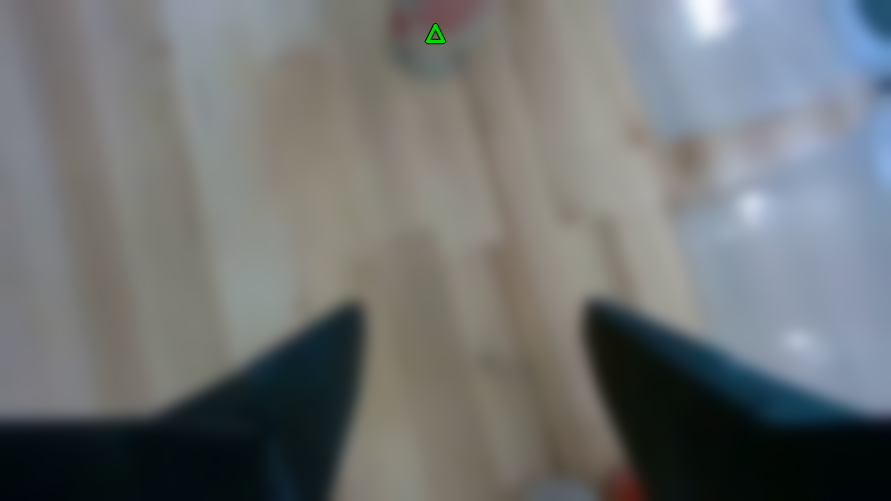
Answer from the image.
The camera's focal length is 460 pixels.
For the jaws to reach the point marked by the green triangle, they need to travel 1.6 cm to the left, 8.2 cm up and 20.4 cm forward.
